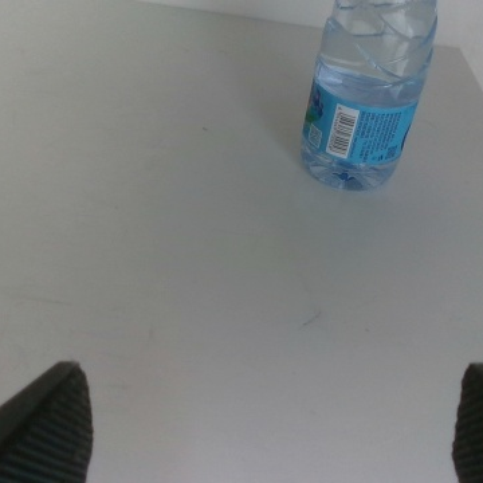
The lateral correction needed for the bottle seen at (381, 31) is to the right.
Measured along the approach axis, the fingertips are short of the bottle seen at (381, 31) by 25 centimeters.
